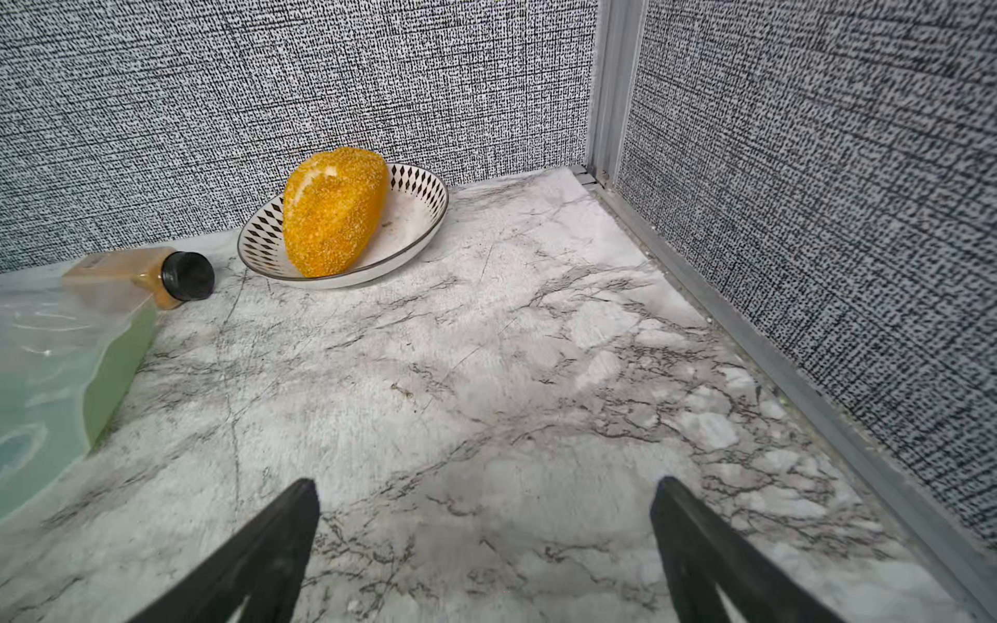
Seen from the camera, the brown bottle at (174, 273) lies at a depth of 302 mm.
To line up with the brown bottle at (174, 273), the gripper must shift left.
